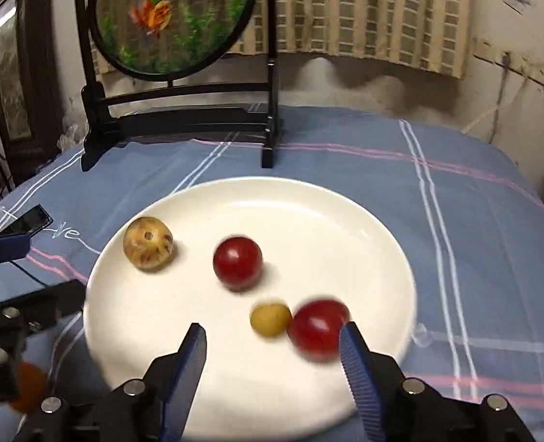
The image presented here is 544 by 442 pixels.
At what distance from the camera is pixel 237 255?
0.213 meters

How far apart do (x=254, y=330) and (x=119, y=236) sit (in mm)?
153

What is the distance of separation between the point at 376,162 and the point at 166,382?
38.6cm

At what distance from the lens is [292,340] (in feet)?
0.578

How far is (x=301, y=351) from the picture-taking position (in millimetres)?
172

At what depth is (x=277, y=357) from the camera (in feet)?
0.613

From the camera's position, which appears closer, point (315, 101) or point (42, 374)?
point (42, 374)

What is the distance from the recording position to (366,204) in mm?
320

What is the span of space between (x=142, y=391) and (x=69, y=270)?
253 millimetres

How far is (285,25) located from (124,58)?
1.902 ft

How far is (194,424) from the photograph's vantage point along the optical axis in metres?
0.129

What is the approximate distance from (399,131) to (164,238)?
0.430 metres

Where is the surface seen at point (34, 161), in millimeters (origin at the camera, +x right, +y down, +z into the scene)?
(-1308, -374, 1245)

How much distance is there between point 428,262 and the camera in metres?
0.245

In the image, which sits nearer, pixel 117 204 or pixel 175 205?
pixel 175 205

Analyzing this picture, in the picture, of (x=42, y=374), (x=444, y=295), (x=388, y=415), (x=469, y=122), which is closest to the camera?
(x=388, y=415)

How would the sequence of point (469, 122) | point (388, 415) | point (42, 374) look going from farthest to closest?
point (469, 122), point (42, 374), point (388, 415)

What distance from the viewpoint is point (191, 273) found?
24.9 cm

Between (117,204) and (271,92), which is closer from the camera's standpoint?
(117,204)

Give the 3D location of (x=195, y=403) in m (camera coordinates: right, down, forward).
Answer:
(-0.049, 0.114, 0.159)

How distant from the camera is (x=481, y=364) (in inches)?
6.28

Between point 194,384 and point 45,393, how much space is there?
0.168m

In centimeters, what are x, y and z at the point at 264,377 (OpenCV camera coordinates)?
(-0.5, 10.1, 17.5)
